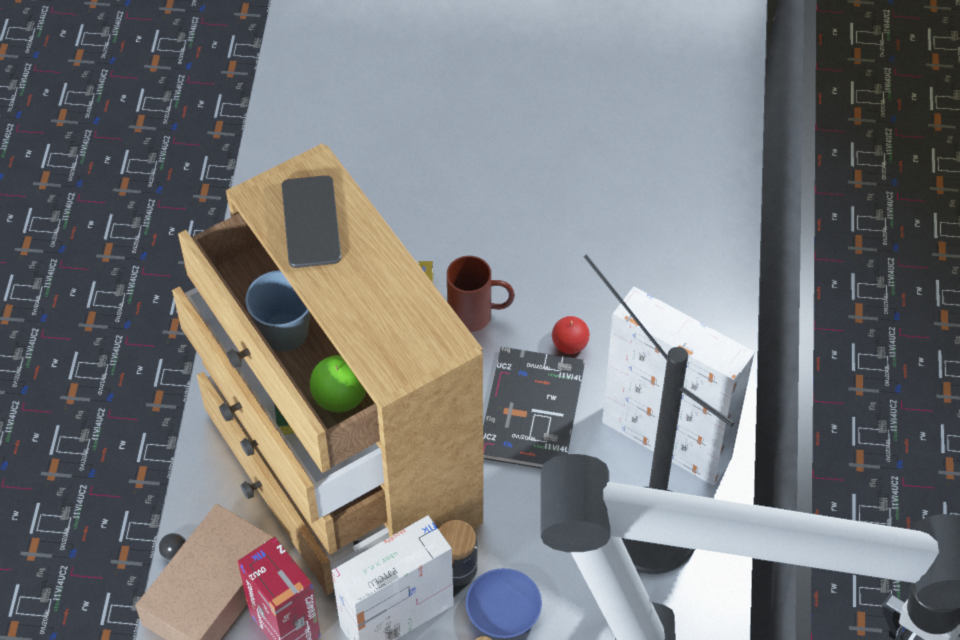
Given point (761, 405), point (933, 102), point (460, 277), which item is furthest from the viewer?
point (933, 102)

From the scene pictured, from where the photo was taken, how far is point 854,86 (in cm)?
454.6

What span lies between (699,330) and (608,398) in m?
0.256

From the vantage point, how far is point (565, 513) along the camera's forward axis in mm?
2263

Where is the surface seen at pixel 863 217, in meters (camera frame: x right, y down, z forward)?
(0.843, -0.225, 4.340)

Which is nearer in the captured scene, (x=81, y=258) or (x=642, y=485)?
(x=642, y=485)

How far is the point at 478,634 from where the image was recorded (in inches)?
112.79

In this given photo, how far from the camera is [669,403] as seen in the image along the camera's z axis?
8.595ft

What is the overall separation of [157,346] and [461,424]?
1.618m

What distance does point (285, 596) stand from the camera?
2706 mm

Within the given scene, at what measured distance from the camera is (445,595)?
9.335 feet

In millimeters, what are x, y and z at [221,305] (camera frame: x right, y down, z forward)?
(-349, -20, 2666)

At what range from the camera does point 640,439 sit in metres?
3.027

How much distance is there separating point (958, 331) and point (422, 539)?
1.822 metres

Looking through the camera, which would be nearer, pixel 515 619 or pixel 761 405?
pixel 515 619

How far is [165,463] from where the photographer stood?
4005 millimetres

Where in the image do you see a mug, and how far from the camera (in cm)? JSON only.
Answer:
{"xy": [474, 291], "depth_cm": 306.1}

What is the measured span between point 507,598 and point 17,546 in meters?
1.391
